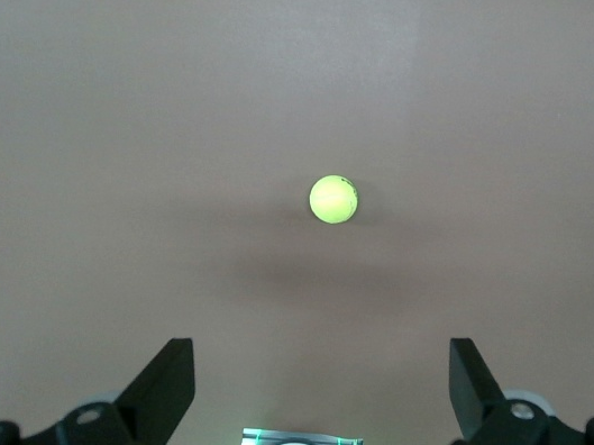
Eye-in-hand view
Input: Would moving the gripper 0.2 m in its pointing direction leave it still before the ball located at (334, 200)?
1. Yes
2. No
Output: 1
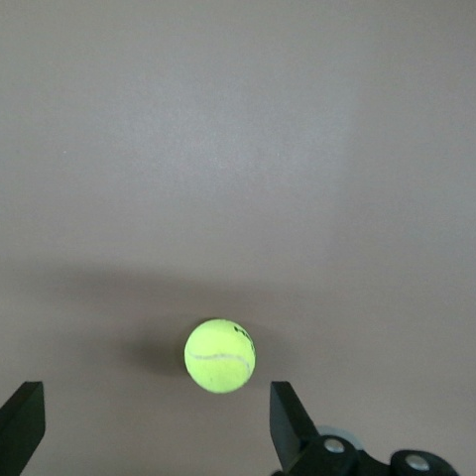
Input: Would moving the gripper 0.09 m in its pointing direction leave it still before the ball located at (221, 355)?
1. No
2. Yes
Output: 2
